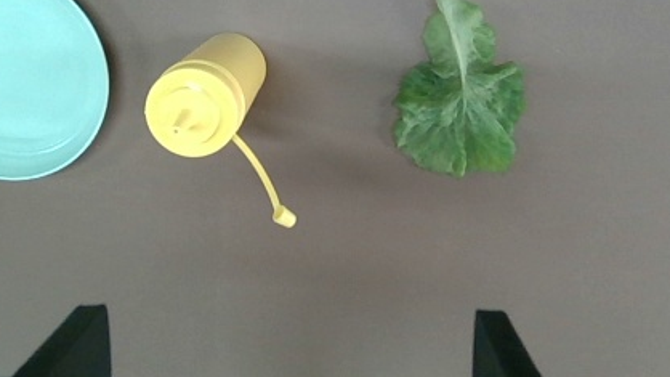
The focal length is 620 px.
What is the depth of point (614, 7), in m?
0.545
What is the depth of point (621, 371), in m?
0.632
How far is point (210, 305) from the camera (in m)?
0.629
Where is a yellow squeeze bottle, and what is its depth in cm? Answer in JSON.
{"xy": [197, 103], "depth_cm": 40.1}
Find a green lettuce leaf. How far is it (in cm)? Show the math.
Position in the image: (457, 101)
Endpoints: (439, 170), (490, 28)
Apparent size = √((490 − 439)² + (170 − 28)²) = 151 px
Real size ≈ 13.8 cm
Depth = focal length × real size / apparent size = 620 × 13.8 / 151 = 56.7 cm
